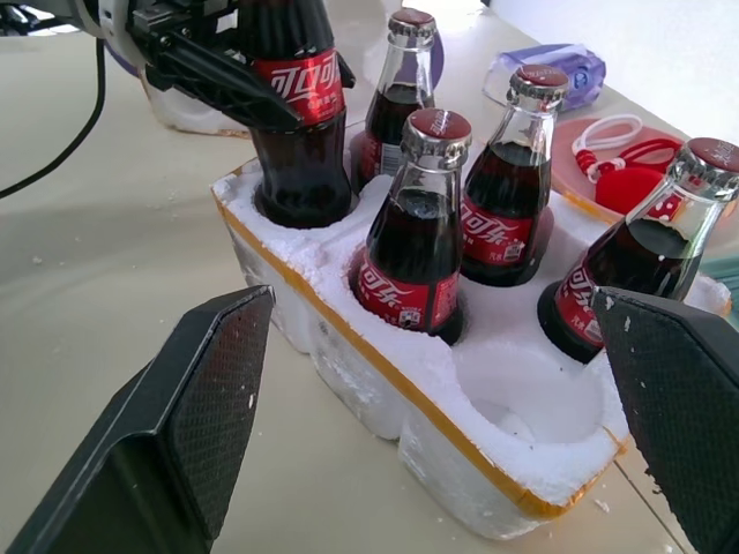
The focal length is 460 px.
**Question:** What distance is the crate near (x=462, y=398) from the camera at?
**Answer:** 20.4 cm

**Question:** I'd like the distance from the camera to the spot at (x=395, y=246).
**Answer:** 21.4 cm

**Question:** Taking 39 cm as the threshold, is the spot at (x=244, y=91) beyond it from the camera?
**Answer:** No

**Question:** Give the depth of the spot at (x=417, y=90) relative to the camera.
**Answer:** 29.2 cm

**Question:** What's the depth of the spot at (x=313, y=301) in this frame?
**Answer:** 24.1 cm

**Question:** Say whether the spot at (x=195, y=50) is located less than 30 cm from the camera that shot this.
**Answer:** Yes

